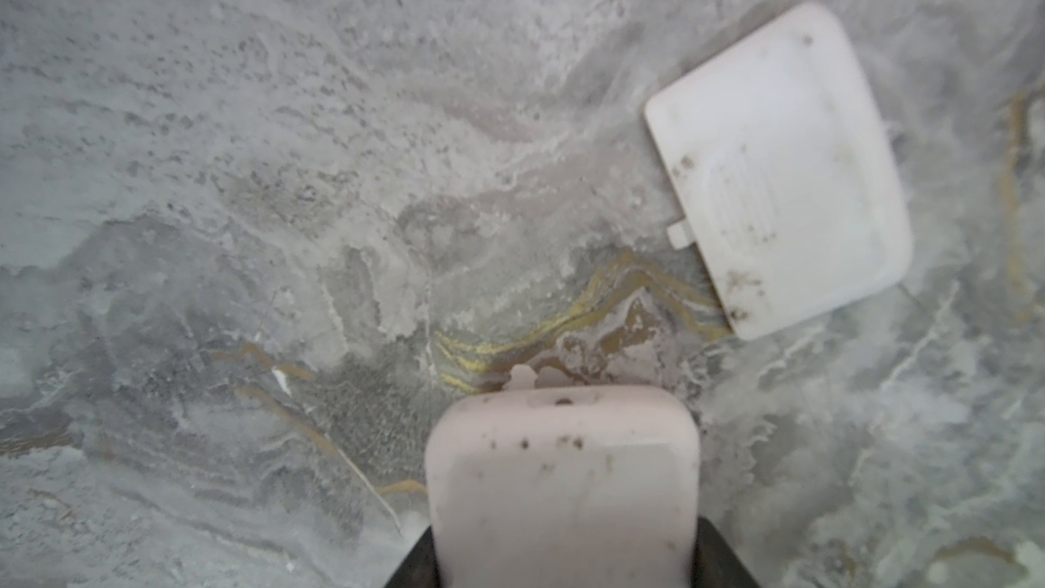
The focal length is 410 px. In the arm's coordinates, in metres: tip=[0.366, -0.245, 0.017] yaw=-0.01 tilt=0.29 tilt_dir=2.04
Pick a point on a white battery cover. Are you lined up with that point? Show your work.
White battery cover: at (785, 170)
Spot straight below the gripper: (561, 548)
Offset right in the picture: about 0.041 m
Offset up in the picture: about 0.077 m
Picture right, in the arm's axes = (cos(yaw), sin(yaw)) = (cos(-0.01), sin(-0.01)) = (1.000, -0.010)
Picture up, in the arm's axes = (-sin(yaw), cos(yaw)) = (0.010, 1.000)
Move = offset right * picture right + offset up * picture up = 0.041 * (1.000, -0.010) + 0.077 * (0.010, 1.000) = (0.042, 0.077) m
Goal = tip + move = (0.366, -0.245) + (0.042, 0.077) = (0.408, -0.168) m
Length of the move = sqrt(0.042^2 + 0.077^2) = 0.088 m
Lined up (within 0.02 m)? 0.088 >= 0.02, so no
